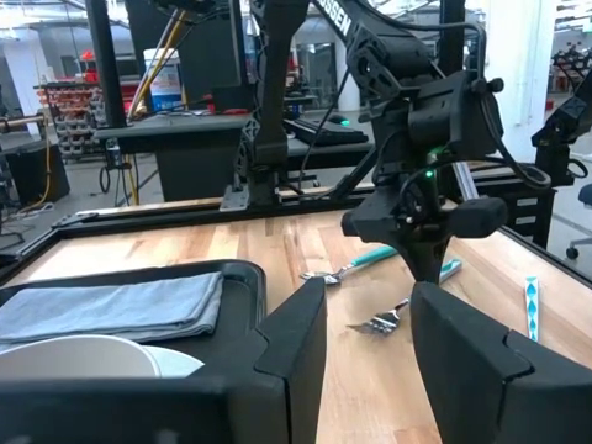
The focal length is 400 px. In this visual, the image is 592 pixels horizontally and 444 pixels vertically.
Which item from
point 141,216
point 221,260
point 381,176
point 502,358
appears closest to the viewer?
point 502,358

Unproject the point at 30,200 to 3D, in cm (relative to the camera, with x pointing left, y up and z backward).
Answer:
(233.4, 18.9, -372.4)

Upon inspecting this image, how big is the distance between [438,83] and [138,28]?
1815 mm

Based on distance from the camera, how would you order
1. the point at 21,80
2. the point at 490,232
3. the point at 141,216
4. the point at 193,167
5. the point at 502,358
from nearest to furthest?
1. the point at 502,358
2. the point at 490,232
3. the point at 141,216
4. the point at 193,167
5. the point at 21,80

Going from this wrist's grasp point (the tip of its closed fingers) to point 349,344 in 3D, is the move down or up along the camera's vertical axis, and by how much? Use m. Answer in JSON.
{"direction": "down", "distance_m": 0.098}

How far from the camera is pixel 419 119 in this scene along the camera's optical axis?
1.197ft

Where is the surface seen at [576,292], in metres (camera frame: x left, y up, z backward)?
(-0.315, -0.080, -0.418)

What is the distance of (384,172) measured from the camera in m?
0.414

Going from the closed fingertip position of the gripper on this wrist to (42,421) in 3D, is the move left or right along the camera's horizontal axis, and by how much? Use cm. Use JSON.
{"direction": "left", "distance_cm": 4.3}

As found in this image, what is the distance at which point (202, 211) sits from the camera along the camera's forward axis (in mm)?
755

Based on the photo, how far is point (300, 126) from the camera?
1176 millimetres

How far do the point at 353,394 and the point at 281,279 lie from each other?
8.60 inches

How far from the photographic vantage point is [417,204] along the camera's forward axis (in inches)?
15.21

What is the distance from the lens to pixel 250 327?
414 millimetres

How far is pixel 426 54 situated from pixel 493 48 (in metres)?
3.874

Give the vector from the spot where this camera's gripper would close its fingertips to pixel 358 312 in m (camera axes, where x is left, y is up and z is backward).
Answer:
(-0.048, -0.079, -0.322)

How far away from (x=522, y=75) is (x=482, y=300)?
375.2 cm

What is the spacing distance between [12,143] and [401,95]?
4.613 m

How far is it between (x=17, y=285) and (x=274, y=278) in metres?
0.312

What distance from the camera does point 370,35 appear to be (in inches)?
15.12

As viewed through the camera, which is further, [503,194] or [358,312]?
[503,194]

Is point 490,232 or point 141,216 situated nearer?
point 490,232

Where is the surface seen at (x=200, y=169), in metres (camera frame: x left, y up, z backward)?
(0.326, 0.180, -1.416)

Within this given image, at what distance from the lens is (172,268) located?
53.2 cm

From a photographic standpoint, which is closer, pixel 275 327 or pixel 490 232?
pixel 275 327

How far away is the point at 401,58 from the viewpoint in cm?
37.6

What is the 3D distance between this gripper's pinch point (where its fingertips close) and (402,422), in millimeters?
229
